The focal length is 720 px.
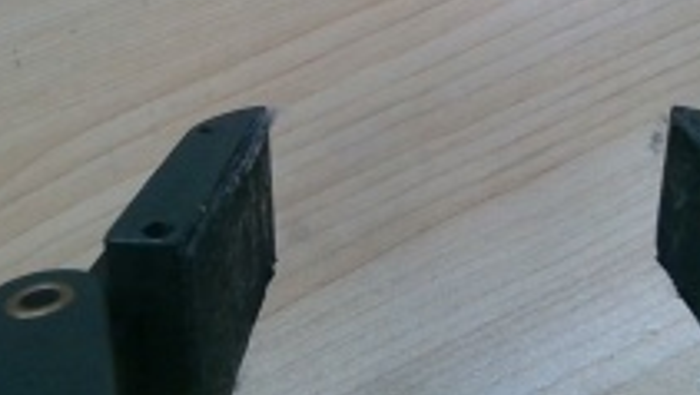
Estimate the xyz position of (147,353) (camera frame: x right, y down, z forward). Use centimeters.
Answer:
(-2.0, 1.5, 7.6)

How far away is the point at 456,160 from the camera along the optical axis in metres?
0.178

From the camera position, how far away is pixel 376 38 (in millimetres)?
204

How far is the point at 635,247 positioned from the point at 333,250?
0.069 m

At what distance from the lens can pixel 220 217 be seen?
8.0 cm

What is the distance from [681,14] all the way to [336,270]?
11.6 cm

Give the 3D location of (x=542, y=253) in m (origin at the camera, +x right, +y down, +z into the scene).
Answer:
(0.043, 0.012, 0.161)

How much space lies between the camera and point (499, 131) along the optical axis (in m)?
0.180

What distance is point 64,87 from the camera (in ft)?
0.711

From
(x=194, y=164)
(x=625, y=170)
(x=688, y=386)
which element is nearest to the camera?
(x=194, y=164)

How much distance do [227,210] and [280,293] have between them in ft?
0.295

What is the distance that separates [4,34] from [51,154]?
5.7 cm

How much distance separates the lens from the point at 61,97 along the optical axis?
21.5 centimetres

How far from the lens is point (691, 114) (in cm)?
9.2

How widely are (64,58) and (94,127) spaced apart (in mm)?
33

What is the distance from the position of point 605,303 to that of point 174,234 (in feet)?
0.359

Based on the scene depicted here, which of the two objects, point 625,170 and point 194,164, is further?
point 625,170

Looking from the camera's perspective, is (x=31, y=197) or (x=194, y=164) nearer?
(x=194, y=164)

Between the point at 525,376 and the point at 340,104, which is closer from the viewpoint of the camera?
the point at 525,376

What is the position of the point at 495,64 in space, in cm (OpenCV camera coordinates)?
(4.0, -3.6, 19.1)

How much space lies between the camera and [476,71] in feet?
0.626

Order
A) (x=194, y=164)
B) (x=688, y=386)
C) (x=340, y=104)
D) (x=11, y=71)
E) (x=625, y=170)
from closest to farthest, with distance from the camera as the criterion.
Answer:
(x=194, y=164), (x=688, y=386), (x=625, y=170), (x=340, y=104), (x=11, y=71)

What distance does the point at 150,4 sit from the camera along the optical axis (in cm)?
22.9
